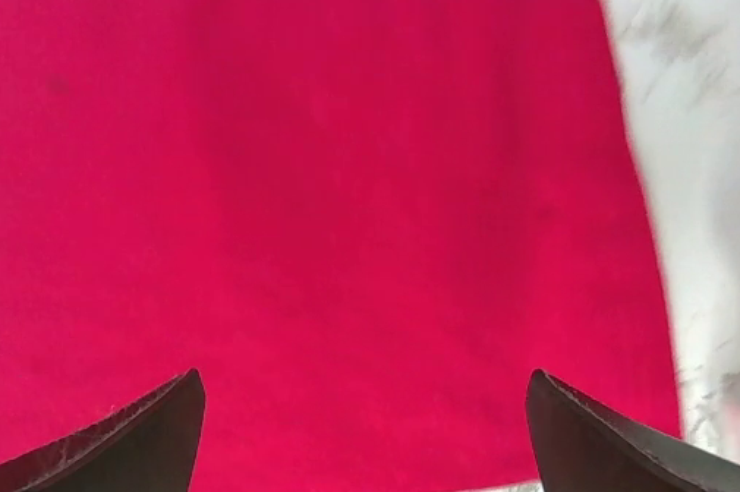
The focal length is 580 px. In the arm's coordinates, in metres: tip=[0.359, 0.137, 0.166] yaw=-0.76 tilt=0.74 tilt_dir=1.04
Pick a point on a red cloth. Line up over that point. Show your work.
Red cloth: at (333, 183)
Going straight down, the gripper lands at: (426, 309)
Offset right in the picture ≈ -0.046 m
Offset up in the picture ≈ 0.063 m
Picture right, in the arm's axes = (cos(yaw), sin(yaw)) = (cos(-0.76), sin(-0.76)) = (0.725, -0.689)
Picture up, in the arm's axes = (-sin(yaw), cos(yaw)) = (0.689, 0.725)
Move = offset right × picture right + offset up × picture up = -0.046 × (0.725, -0.689) + 0.063 × (0.689, 0.725) = (0.010, 0.077) m
New position = tip + move = (0.359, 0.137) + (0.010, 0.077) = (0.369, 0.214) m
Length of the move = √(0.010² + 0.077²) = 0.078 m
Already lined up (within 0.02 m)? 0.078 ≥ 0.02, so no
